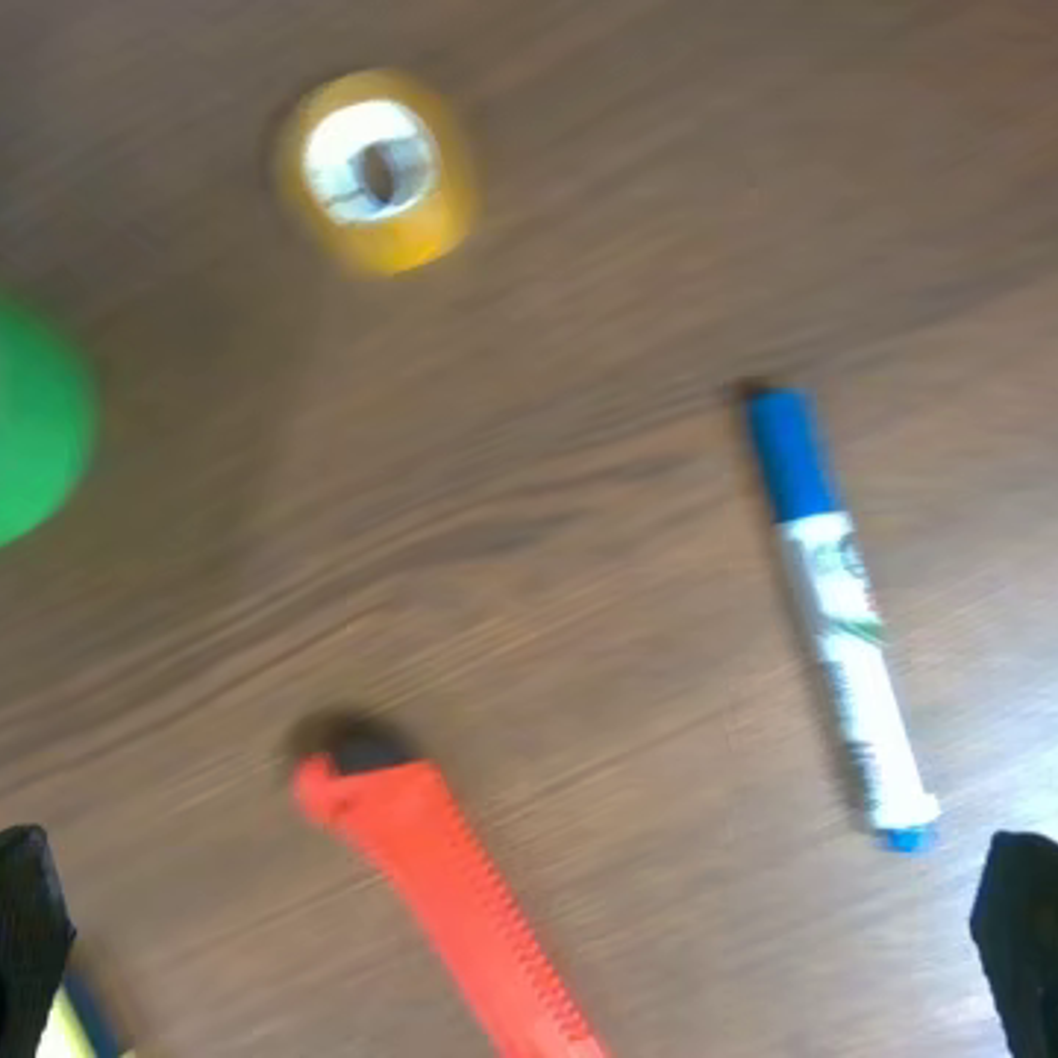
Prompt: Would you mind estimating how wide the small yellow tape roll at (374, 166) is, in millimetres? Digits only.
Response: 55

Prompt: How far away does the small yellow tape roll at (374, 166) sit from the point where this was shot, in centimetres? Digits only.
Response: 30.8

